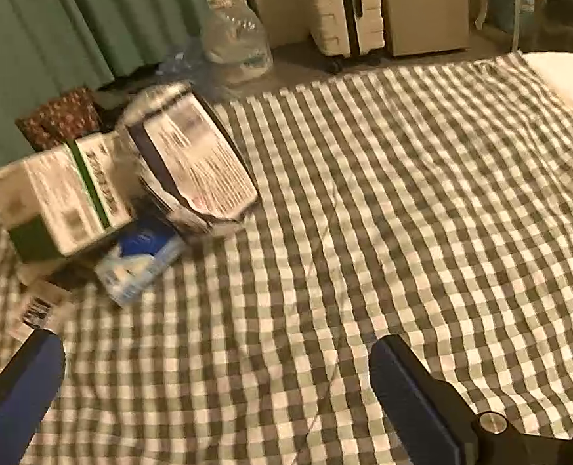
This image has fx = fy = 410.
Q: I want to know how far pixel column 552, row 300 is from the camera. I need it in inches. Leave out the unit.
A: 9.6
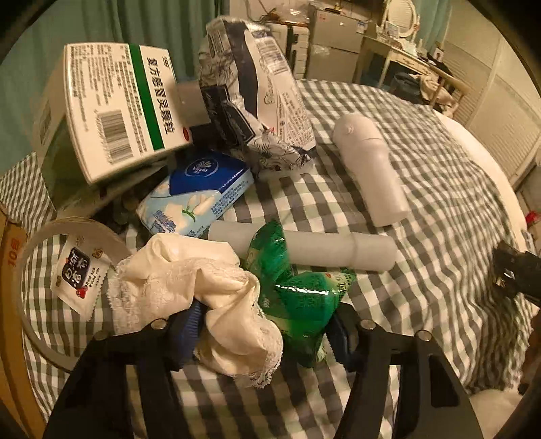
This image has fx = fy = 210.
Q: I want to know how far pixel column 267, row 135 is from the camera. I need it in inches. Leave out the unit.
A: 4.3
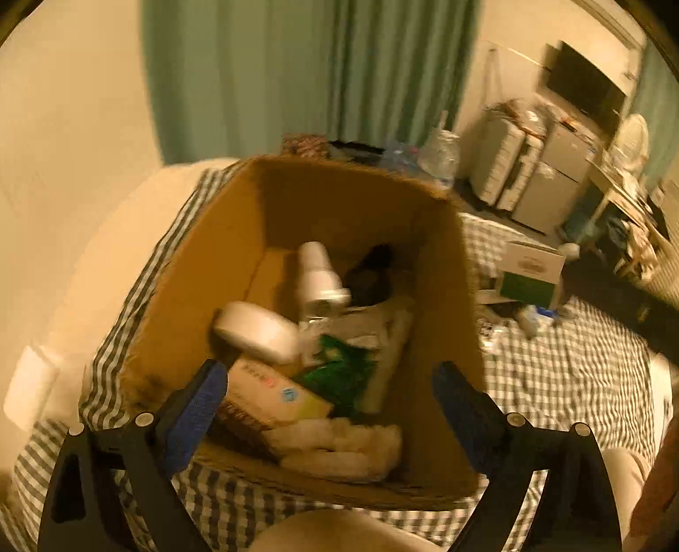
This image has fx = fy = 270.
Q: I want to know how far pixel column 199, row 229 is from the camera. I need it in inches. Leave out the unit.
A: 7.6
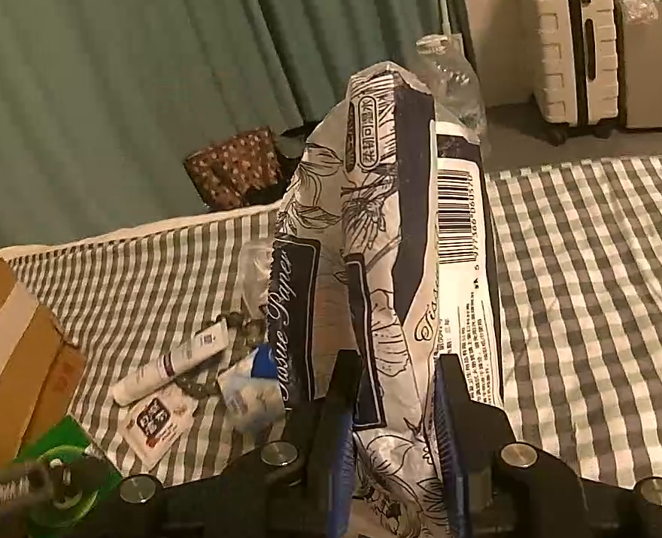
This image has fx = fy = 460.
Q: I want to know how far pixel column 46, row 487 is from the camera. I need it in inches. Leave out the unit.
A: 6.7
